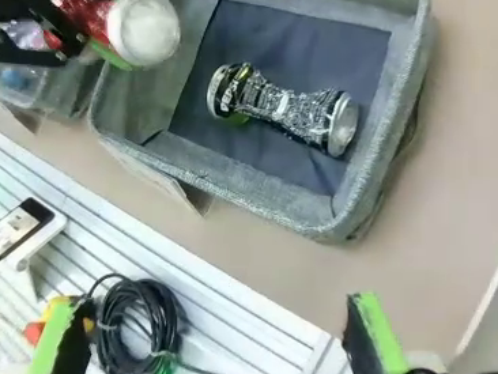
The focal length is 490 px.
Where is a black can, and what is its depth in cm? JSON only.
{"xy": [282, 108], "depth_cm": 42.1}
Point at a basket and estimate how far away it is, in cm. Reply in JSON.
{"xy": [380, 182], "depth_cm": 36.9}
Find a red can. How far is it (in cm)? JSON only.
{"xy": [128, 22], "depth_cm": 29.9}
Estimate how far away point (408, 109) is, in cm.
36.0
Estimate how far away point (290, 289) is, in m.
0.438
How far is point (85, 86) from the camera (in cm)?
59.7
